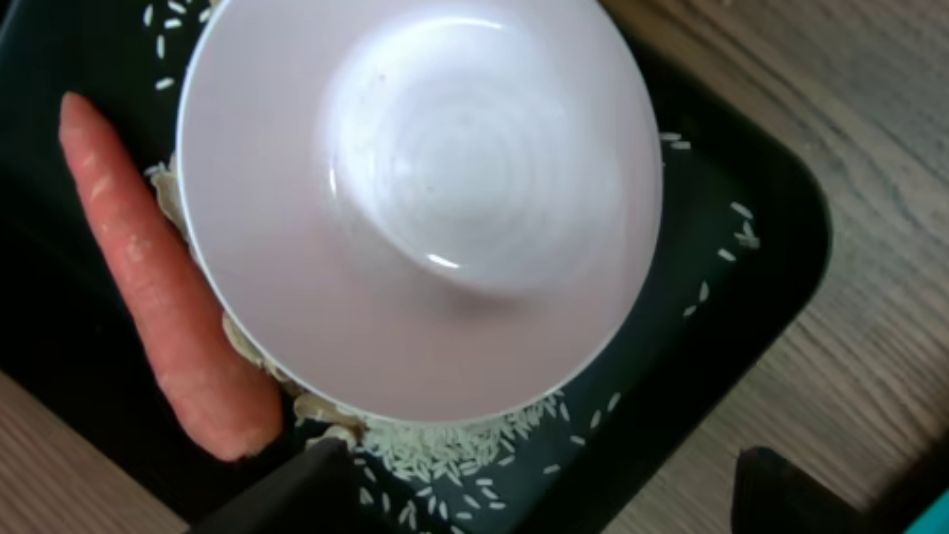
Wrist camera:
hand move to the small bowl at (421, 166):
left by 0.038 metres; up by 0.014 metres; forward by 0.110 metres
